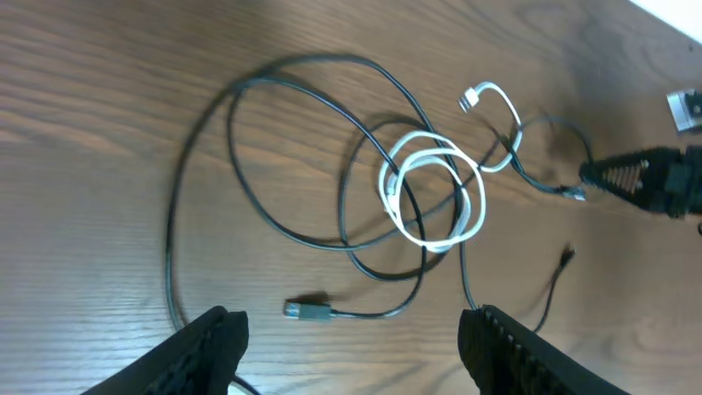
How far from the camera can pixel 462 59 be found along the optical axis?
1.366 feet

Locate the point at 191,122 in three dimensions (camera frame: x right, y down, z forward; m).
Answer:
(-0.130, -0.061, 0.284)

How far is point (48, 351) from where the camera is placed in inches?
9.41

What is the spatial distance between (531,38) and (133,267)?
0.525 m

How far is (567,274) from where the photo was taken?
48.6cm

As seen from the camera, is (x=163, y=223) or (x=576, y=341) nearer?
(x=163, y=223)

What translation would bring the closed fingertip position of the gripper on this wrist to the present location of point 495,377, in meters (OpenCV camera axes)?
(0.035, 0.009, -0.011)

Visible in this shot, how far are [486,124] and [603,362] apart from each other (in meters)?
0.398

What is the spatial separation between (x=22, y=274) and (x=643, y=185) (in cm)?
52.9

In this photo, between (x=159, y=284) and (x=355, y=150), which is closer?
(x=159, y=284)

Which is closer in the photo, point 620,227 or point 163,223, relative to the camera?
point 163,223

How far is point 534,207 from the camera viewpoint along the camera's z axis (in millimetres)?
461

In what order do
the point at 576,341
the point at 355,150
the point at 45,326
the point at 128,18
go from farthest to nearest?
the point at 576,341 → the point at 355,150 → the point at 128,18 → the point at 45,326

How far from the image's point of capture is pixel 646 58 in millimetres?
605

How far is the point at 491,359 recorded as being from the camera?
0.085 metres

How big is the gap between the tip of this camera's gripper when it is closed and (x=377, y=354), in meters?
0.283

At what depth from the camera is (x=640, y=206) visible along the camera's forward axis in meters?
0.354

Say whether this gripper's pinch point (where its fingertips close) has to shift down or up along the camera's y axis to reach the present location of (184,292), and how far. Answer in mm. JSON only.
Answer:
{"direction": "down", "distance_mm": 40}

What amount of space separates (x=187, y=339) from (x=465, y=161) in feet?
1.261

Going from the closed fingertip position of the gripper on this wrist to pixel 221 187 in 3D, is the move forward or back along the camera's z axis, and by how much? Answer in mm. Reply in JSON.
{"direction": "forward", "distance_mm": 197}

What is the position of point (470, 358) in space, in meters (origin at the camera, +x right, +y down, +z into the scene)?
(0.033, 0.045, 0.100)

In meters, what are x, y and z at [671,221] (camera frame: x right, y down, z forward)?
(0.559, 0.040, 0.620)

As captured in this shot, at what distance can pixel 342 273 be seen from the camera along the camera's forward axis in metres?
0.338

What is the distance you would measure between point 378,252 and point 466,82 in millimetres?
227

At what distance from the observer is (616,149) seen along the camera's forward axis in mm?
555

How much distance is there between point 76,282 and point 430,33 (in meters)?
0.401

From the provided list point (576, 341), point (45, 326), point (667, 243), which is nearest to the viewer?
point (45, 326)
